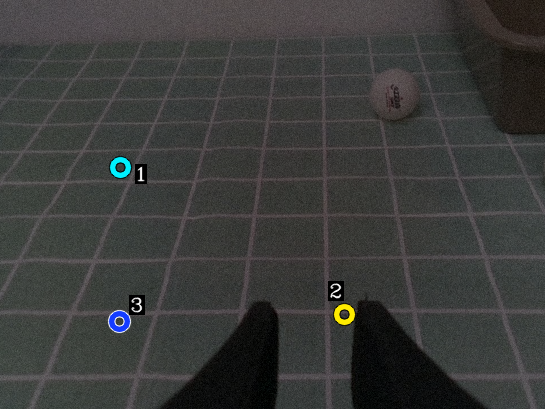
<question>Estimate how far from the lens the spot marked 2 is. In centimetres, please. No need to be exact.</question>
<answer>I'd say 28 cm.</answer>
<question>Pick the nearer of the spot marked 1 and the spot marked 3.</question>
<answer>That would be the spot marked 3.</answer>
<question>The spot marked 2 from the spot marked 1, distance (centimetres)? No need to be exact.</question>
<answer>About 21 cm apart.</answer>
